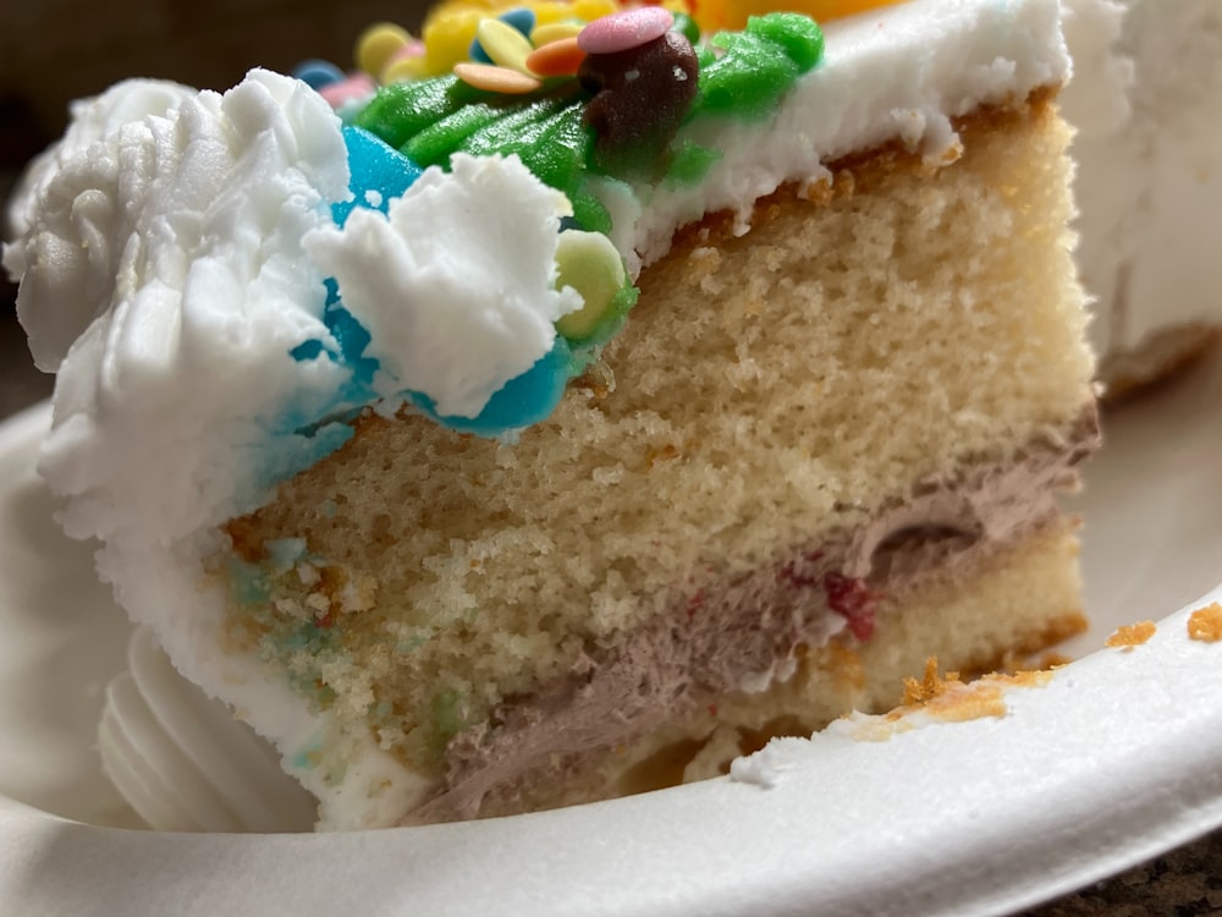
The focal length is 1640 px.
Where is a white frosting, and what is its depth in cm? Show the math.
Position in the image: (455, 279)
Opposite edges: (389, 394), (521, 164)
Size in the image = sqrt((521 - 389)**2 + (394 - 164)**2) = 265 px
Real size ~ 2.0 cm
Distance from the camera = focal length * real size / size in the image = 1640 * 2.0 / 265 = 12.4 cm
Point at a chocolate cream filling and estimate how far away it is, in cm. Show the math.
Position in the image: (759, 625)
Opposite edges: (402, 821), (1096, 444)
Size in the image = sqrt((1096 - 402)**2 + (821 - 444)**2) = 790 px
Real size ~ 7.7 cm
Distance from the camera = focal length * real size / size in the image = 1640 * 7.7 / 790 = 16.0 cm
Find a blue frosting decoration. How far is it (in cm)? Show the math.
Position in the image: (352, 336)
Opposite edges: (345, 127), (473, 432)
Size in the image = sqrt((473 - 345)**2 + (432 - 127)**2) = 331 px
Real size ~ 2.6 cm
Distance from the camera = focal length * real size / size in the image = 1640 * 2.6 / 331 = 12.9 cm
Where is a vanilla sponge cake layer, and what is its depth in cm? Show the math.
Position in the image: (698, 465)
Opposite edges: (289, 679), (1071, 263)
Size in the image = sqrt((1071 - 289)**2 + (679 - 263)**2) = 886 px
Real size ~ 8.1 cm
Distance from the camera = focal length * real size / size in the image = 1640 * 8.1 / 886 = 15.0 cm
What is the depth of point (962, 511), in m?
0.165
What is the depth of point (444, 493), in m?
0.142
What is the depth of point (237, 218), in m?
0.128
